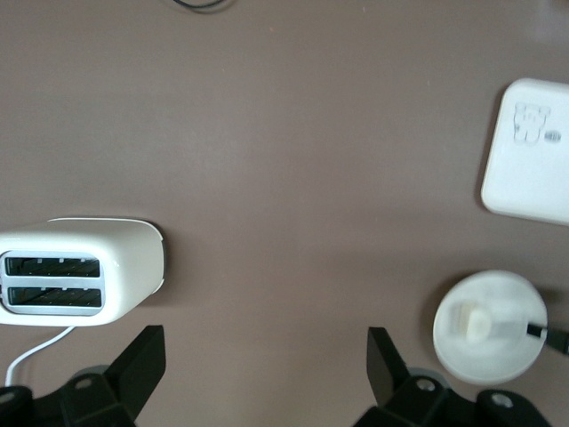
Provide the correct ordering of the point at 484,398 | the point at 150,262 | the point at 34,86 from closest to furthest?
the point at 484,398, the point at 150,262, the point at 34,86

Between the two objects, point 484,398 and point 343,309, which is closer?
point 484,398

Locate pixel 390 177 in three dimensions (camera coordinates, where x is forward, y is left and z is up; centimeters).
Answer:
(59.4, -17.8, 6.9)

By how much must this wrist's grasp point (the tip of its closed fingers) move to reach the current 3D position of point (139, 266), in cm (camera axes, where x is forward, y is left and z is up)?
(34.2, 20.8, -1.0)

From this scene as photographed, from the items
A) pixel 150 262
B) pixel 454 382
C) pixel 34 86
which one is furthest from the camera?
pixel 454 382

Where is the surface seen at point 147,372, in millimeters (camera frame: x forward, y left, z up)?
(133, 55, -60)

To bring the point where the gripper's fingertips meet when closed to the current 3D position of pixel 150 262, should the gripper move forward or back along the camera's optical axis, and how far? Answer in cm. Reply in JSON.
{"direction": "forward", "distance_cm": 38.4}

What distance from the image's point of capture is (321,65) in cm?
57.5

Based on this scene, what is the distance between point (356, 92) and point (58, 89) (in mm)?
508

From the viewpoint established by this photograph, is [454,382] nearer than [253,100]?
No

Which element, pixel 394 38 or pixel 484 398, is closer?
pixel 484 398

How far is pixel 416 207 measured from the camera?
59.9 cm

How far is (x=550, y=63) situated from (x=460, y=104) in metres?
0.159

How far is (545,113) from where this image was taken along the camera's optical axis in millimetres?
572

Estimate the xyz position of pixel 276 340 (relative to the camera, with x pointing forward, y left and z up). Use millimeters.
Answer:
(629, 19, -225)

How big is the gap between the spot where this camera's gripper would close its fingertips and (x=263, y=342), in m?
0.496

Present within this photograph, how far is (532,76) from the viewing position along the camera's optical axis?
1.877 ft

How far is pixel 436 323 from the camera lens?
603 millimetres

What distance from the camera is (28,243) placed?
45.3 centimetres

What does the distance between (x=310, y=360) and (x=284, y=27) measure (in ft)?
1.919

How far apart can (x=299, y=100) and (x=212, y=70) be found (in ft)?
0.505

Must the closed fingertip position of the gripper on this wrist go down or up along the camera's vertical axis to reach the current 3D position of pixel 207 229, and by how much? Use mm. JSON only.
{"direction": "up", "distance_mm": 40}

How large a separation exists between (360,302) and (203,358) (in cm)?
30.7

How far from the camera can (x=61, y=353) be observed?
638 millimetres

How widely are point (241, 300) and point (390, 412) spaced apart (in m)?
0.554

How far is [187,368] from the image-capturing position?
63.8 cm

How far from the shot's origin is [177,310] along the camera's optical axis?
0.626 m
